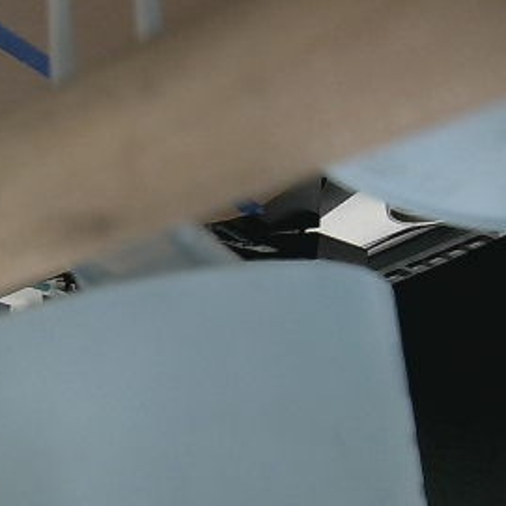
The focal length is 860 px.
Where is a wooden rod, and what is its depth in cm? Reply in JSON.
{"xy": [463, 0], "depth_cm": 5.2}
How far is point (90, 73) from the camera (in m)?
0.061
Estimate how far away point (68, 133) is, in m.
0.060
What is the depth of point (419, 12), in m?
0.052
